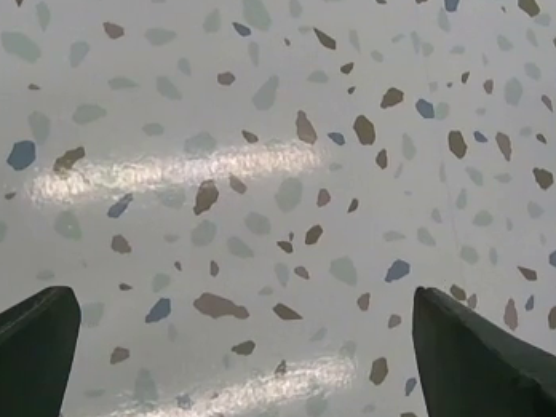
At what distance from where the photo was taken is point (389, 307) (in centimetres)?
37.8

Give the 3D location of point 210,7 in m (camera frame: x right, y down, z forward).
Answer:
(-0.038, -0.114, 0.349)

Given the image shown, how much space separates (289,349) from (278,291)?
0.033 metres

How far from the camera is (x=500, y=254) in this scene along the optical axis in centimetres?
41.7

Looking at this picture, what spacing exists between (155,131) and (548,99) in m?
0.288

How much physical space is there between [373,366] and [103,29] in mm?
243

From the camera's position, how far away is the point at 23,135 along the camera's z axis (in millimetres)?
304

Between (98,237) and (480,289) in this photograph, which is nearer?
(98,237)

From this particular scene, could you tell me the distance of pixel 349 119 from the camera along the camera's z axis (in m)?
0.379

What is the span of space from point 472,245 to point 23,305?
0.333 metres

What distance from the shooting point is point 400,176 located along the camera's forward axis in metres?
0.390

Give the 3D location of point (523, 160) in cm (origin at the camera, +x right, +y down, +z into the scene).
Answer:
(17.1, -3.4, 43.2)

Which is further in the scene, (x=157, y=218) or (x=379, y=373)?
(x=379, y=373)

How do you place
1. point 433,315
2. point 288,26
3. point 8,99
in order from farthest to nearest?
point 288,26
point 8,99
point 433,315

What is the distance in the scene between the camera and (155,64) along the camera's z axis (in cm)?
33.4

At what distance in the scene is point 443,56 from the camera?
1.352 ft

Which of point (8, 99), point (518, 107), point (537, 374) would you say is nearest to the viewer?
point (537, 374)

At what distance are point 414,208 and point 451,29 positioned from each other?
0.417 ft

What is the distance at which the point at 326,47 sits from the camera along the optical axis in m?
0.376

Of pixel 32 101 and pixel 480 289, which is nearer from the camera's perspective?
pixel 32 101

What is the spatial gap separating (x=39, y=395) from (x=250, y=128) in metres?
0.245

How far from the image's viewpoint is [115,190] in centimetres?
32.0

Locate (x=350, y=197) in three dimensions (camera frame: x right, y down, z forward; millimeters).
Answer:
(43, -7, 374)
